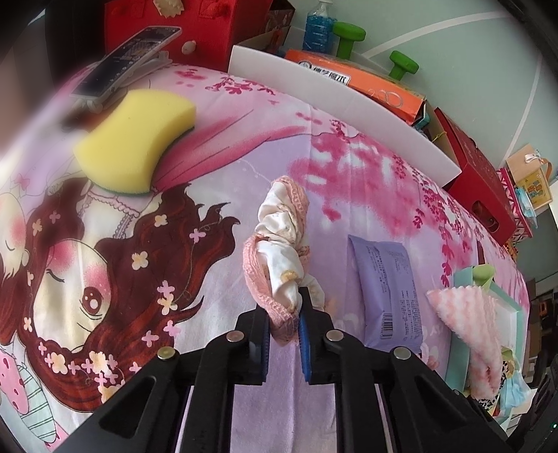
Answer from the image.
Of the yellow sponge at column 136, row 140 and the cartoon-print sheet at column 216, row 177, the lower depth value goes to the yellow sponge.
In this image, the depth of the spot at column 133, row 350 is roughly 10 cm.
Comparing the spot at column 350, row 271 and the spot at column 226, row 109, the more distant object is the spot at column 226, row 109.
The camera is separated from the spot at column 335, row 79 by 27 cm.
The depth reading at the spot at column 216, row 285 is 13 cm.
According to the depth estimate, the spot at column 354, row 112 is 27 cm from the camera.
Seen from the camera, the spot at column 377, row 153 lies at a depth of 25 cm.
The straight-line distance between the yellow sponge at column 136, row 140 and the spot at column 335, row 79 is 29 cm.
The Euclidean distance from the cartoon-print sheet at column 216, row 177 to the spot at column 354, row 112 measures 22 cm.
